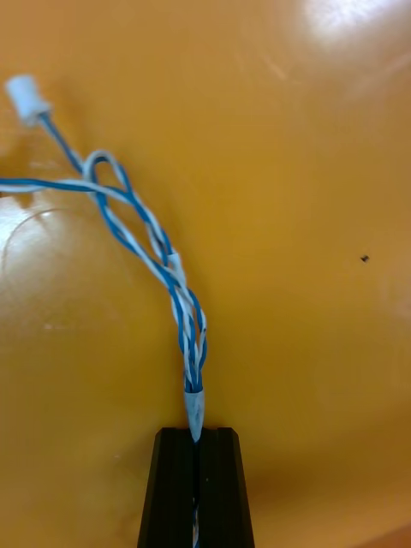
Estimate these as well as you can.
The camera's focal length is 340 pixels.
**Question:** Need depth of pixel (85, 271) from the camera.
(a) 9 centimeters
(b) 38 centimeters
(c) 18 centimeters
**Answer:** (a)

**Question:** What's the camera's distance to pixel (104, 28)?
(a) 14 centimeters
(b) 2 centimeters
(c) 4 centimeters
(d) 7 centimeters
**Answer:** (d)

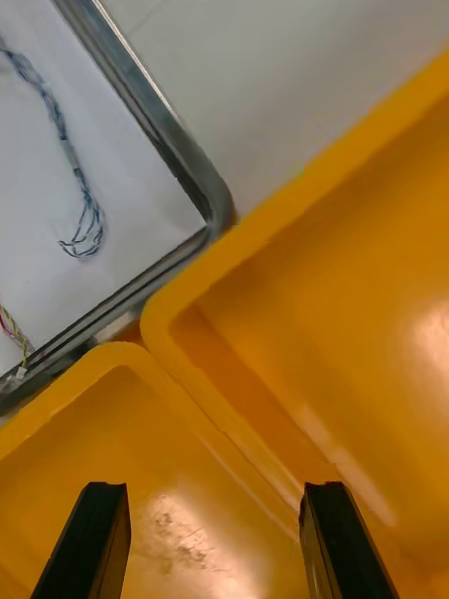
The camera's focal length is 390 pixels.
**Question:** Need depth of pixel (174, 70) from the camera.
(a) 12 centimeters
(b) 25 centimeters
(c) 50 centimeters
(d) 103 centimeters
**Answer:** (b)

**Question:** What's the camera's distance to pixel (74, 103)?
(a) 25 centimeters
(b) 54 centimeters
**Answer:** (a)

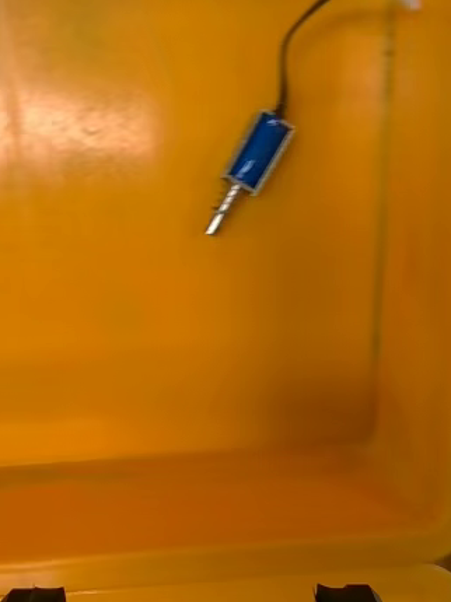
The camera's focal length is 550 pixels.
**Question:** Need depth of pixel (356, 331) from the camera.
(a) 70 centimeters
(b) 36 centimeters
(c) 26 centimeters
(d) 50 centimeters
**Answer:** (c)

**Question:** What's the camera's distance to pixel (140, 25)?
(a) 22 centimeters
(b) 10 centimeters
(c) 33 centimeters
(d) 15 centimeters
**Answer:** (a)

